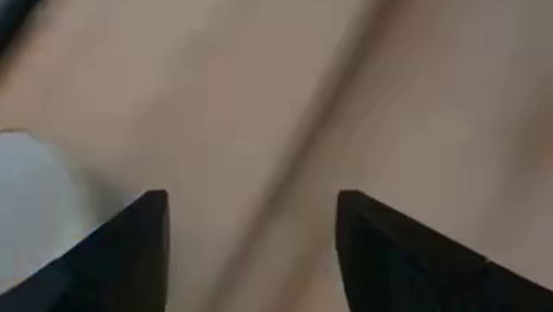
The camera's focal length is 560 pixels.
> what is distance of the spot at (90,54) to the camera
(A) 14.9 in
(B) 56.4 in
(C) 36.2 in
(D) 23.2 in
A
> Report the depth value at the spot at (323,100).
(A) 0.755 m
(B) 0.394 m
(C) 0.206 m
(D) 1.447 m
B
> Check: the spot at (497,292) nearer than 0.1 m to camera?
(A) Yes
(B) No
A
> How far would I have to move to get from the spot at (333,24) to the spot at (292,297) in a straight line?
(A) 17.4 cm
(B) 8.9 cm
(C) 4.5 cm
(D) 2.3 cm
A
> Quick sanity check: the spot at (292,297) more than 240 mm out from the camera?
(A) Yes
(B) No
A
